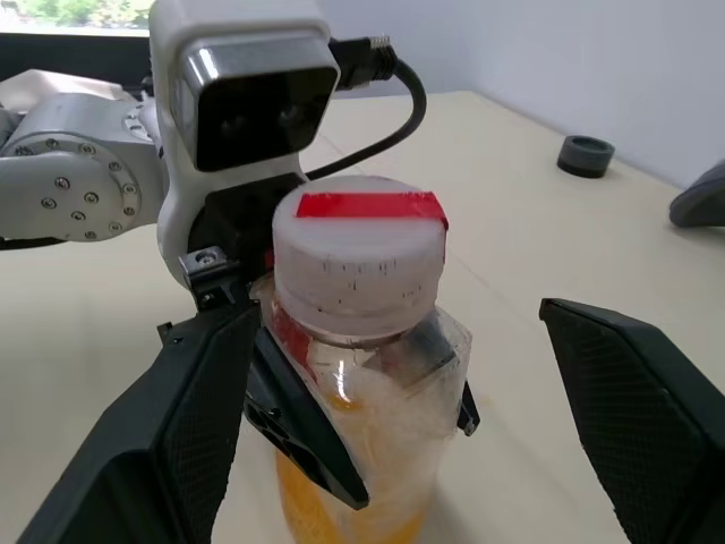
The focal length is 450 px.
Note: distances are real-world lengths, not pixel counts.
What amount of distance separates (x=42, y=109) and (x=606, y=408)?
0.776 feet

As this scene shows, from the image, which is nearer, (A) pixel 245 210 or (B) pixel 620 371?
(B) pixel 620 371

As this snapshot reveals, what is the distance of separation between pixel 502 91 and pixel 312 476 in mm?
861

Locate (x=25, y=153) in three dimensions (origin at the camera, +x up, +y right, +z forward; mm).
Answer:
(48, -138, 182)

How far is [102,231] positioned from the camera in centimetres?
20.6

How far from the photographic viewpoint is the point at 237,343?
8.6cm

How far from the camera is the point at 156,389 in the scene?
0.211 ft

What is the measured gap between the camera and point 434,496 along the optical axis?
22.6 centimetres

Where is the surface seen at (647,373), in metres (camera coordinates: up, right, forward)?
(-0.016, 0.044, 0.068)

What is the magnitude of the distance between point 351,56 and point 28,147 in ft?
0.465

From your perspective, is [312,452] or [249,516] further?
[249,516]

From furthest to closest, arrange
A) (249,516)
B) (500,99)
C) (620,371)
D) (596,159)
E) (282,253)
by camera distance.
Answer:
(500,99)
(596,159)
(249,516)
(282,253)
(620,371)

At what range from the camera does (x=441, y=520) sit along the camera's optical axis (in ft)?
0.711

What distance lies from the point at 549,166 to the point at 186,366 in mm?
641

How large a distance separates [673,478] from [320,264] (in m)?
0.069

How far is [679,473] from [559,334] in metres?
0.038

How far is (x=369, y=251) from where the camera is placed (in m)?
0.094

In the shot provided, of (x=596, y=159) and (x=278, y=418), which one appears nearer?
(x=278, y=418)

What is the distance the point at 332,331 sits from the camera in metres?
0.105

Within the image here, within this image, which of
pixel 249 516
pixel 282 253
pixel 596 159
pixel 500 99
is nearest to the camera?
pixel 282 253

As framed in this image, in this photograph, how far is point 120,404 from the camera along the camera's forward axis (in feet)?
0.204

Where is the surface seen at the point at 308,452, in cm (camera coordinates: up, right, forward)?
(-4.5, -1.2, 11.1)

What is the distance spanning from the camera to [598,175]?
590 mm
